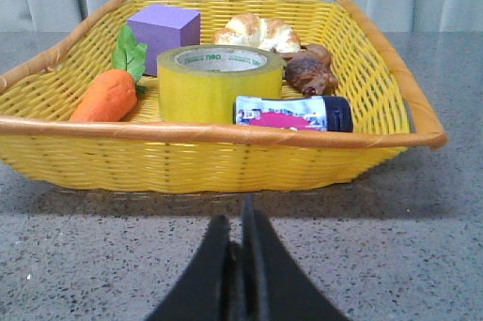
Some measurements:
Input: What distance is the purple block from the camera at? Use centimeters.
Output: Approximately 47.0 centimetres.
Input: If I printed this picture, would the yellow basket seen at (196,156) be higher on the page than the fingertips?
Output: Yes.
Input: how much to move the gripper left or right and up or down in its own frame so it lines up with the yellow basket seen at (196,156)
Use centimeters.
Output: Left 2.4 centimetres / down 4.0 centimetres.
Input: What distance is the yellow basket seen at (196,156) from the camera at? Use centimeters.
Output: Approximately 26.5 centimetres.
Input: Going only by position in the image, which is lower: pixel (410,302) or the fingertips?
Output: Pixel (410,302).
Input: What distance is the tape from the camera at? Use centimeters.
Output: Approximately 35.6 centimetres.
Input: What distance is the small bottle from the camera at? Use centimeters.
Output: Approximately 30.5 centimetres.
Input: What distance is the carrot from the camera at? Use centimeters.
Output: Approximately 37.9 centimetres.
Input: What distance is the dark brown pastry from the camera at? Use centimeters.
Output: Approximately 44.2 centimetres.
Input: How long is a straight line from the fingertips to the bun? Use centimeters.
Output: Approximately 40.6 centimetres.
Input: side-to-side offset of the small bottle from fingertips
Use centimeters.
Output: Right 3.8 centimetres.
